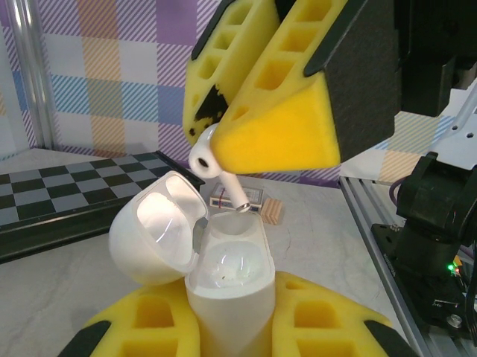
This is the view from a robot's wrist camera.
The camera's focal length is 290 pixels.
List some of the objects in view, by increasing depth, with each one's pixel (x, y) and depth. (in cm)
1. black checkered chessboard: [33, 193]; 41.2 cm
2. small wooden block: [271, 209]; 48.5 cm
3. small matchbox: [220, 198]; 49.9 cm

